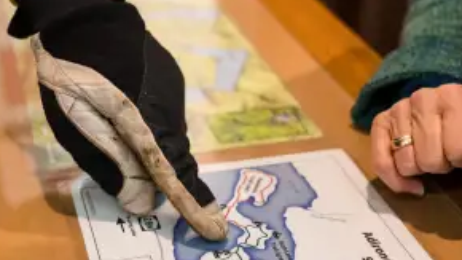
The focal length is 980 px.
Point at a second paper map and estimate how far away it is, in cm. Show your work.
Pixel: (204, 66)
Edges: (16, 53), (284, 85)
Apparent span = sqrt((284 - 16)^2 + (85 - 53)^2) = 270 px
True span ≈ 22.3 cm
Depth = focal length * true span / apparent span = 980 * 22.3 / 270 = 80.9 cm
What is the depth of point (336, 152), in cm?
71.6
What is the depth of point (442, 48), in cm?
70.8
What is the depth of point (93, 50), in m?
0.630
